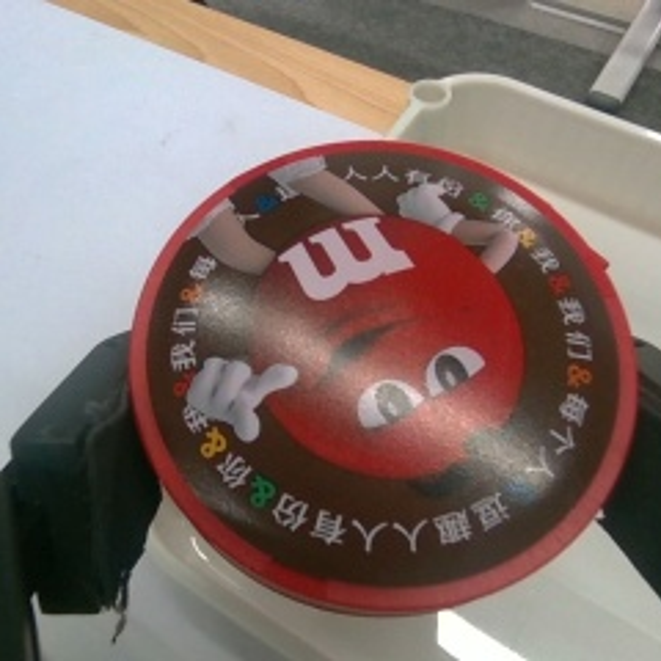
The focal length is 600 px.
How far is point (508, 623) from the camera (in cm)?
16.8
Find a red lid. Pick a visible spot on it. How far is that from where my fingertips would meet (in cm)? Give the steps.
Where the fingertips would meet: pixel (363, 364), depth ≈ 11.2 cm
Red lid: pixel (384, 373), depth ≈ 7.6 cm
Forward = object depth - fingertip depth = 7.6 - 11.2 = -3.6 cm
Right of the fingertips ≈ 0.0 cm
Down from the fingertips ≈ -0.1 cm
Distance = sqrt(forward^2 + right^2 + down^2) = sqrt((-3.6)^2 + 0.0^2 + (-0.1)^2) = 3.6 cm
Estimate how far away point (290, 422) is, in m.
0.073
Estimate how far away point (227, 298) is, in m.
0.080
